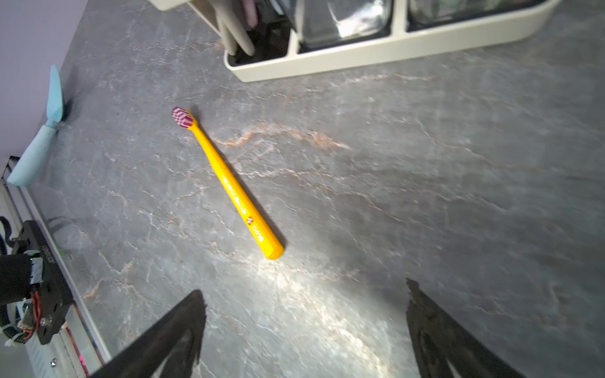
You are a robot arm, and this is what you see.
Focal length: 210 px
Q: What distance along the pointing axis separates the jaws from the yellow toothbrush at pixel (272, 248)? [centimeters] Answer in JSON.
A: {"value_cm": 6.0}
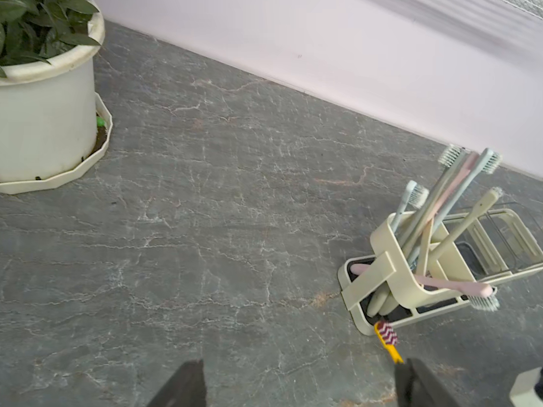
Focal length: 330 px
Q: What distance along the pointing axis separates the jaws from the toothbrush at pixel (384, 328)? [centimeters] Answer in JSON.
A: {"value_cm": 19.6}
